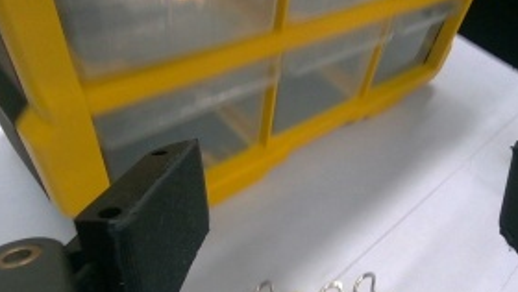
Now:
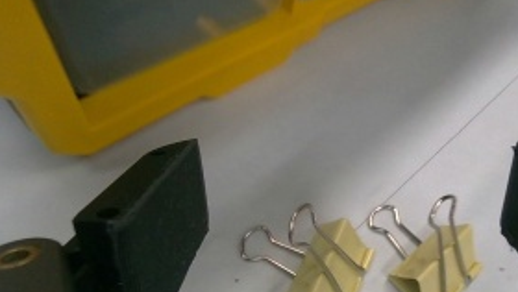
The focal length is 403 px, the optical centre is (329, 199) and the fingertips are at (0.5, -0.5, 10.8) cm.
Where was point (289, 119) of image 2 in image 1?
[263, 220]
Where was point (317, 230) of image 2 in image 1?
out of view
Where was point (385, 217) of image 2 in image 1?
out of view
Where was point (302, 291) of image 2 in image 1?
out of view
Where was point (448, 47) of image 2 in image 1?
[389, 161]
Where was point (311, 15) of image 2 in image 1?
[281, 146]
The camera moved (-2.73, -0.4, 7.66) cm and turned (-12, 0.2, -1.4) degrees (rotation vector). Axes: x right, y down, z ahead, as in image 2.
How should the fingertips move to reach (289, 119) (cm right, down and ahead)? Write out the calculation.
Match in image 1: (263, 220)
Lens distortion: small
With the camera's turn undone = (263, 220) rotated by (12, -0.2, 1.4) degrees = (261, 133)
Shift in x = 261 - 289 = -28 px
Pixels from centre = 261 - 329 = -68 px
Depth = (focal length * move right - pixels from centre * move ahead) / shift = (403 * (-2.73) - (-68) * 7.66) / (-28) = (-1100.19 - (-520.88)) / (-28) = -579.31 / (-28) = 20.7 cm
Right of the camera = (x - centre x) * depth / focal length = (289 - 329) * 20.7 / 403 = -2.1 cm
Down from the camera = (y - centre y) * depth / focal length = (119 - 199) * 20.7 / 403 = -4.1 cm
Offset = (right, down, depth) - fingertips = (-2.1, -4.1, 20.7) - (0.5, -0.5, 10.8) = (-2.6, -3.6, 9.9) cm
Between the fingers? no
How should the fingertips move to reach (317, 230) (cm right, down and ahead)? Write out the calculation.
Match in image 1: out of view, so can't triangulate
Depth ≈ 17.4 cm
Right of the camera = (x - centre x) * depth / focal length = (317 - 329) * 17.4 / 403 = -0.5 cm
Down from the camera = (y - centre y) * depth / focal length = (230 - 199) * 17.4 / 403 = 1.3 cm
Offset = (right, down, depth) - fingertips = (-0.5, 1.3, 17.4) - (0.5, -0.5, 10.8) = (-1.0, 1.8, 6.6) cm
Between the fingers? no
